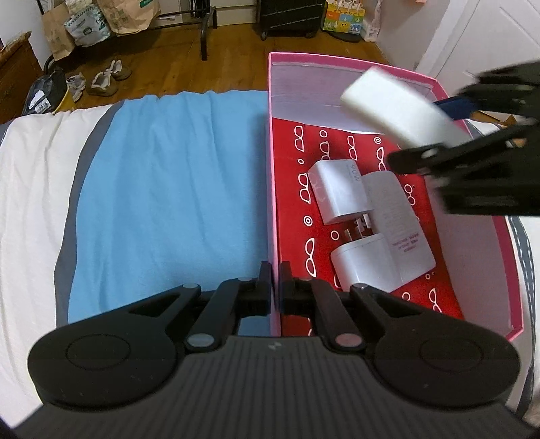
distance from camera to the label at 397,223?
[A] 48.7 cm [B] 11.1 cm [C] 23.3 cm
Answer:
C
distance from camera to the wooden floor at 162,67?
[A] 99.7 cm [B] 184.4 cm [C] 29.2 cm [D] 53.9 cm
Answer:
A
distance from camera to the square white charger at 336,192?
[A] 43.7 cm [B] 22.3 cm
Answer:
B
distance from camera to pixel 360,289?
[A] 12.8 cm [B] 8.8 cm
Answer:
B
